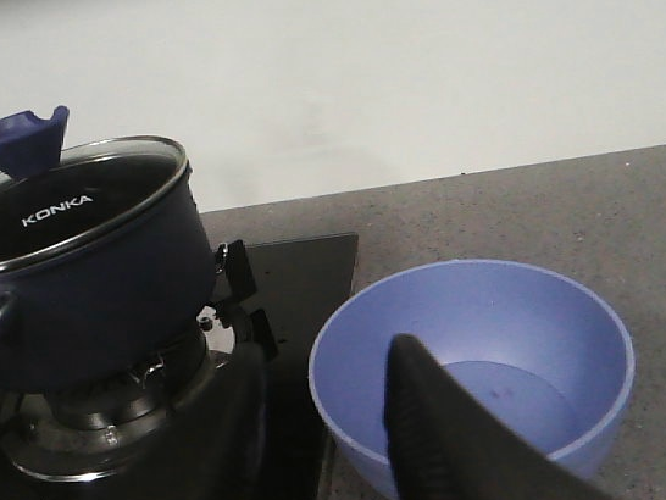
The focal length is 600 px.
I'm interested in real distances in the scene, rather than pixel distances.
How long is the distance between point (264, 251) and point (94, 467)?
0.24 meters

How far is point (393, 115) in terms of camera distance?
601 mm

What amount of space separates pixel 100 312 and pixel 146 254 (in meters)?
0.04

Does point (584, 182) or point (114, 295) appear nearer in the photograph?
point (114, 295)

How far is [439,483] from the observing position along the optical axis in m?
0.08

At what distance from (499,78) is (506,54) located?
24 mm

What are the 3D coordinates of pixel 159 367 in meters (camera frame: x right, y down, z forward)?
(-0.101, 0.068, 0.352)

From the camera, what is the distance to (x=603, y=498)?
0.07 m

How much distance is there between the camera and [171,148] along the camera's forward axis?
395mm

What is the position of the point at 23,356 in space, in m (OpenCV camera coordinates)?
(-0.165, 0.057, 0.322)

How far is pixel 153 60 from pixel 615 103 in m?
0.46

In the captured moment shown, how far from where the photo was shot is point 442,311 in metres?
0.37

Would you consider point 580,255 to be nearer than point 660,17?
Yes

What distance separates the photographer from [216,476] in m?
0.07

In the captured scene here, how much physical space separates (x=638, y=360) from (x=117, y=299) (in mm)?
298

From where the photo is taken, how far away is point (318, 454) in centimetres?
34.5

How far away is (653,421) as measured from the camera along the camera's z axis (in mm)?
319

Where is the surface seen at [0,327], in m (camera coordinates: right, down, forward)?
(-0.161, 0.037, 0.292)

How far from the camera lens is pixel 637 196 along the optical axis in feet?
1.67

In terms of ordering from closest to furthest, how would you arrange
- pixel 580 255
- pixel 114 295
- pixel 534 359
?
pixel 114 295 < pixel 534 359 < pixel 580 255

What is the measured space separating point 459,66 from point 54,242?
0.41m

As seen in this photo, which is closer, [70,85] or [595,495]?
[595,495]

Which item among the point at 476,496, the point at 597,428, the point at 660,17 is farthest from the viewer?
the point at 660,17
